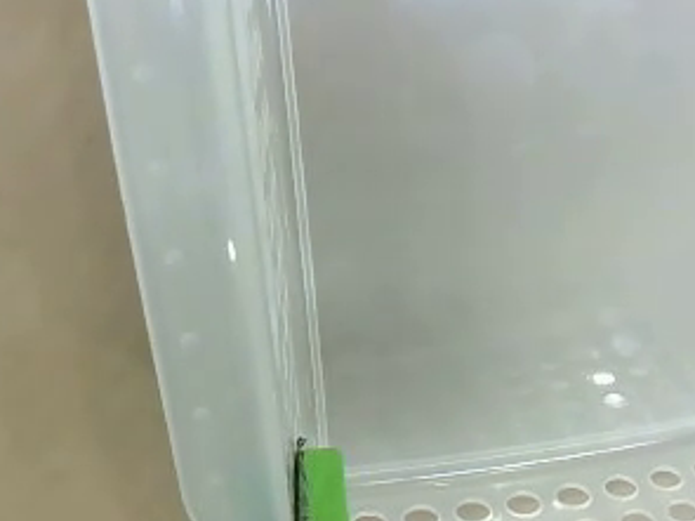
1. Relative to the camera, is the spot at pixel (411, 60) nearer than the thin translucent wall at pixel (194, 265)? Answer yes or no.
no
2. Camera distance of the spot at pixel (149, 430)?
18.5 centimetres
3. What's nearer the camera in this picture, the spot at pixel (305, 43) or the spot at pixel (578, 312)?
the spot at pixel (305, 43)
